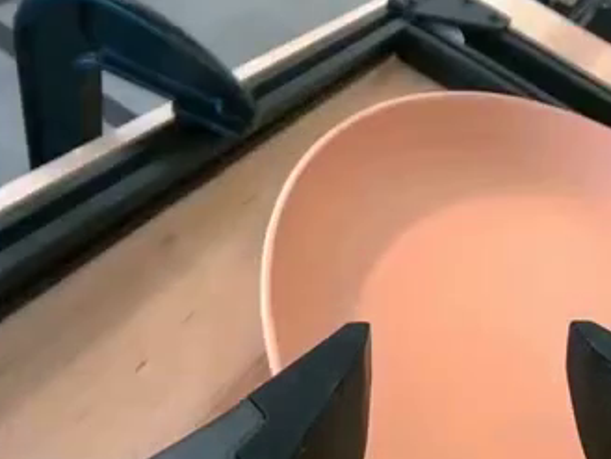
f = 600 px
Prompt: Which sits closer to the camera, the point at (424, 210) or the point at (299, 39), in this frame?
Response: The point at (424, 210)

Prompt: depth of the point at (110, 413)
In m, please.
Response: 0.186 meters

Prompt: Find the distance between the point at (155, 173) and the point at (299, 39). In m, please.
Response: 0.122 meters

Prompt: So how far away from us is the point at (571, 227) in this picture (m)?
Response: 0.283 meters

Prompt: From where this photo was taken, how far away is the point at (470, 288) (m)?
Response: 0.244 meters

